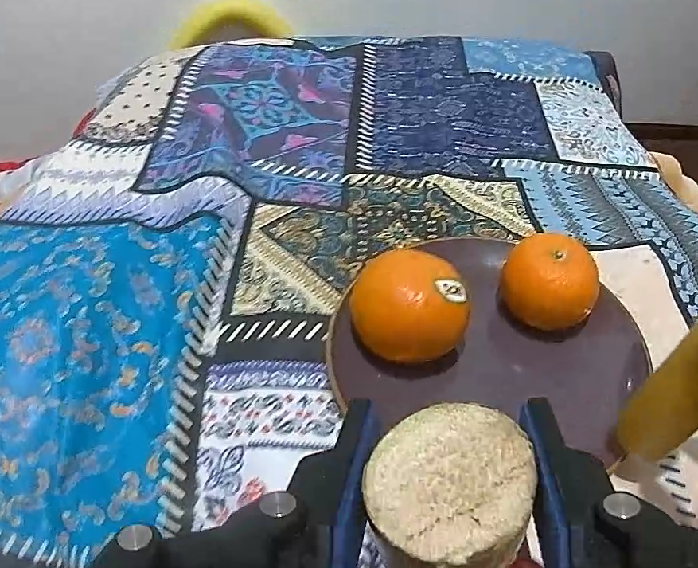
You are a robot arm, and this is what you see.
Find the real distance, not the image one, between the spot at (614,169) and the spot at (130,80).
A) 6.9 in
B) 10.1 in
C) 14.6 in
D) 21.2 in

D

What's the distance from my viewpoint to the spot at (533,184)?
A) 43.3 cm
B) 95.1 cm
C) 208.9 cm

A

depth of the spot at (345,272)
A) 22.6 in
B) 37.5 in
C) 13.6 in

C

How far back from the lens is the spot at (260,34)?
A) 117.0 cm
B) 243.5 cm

A

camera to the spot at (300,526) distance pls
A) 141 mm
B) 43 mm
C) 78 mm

C

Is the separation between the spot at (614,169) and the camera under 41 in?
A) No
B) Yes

B

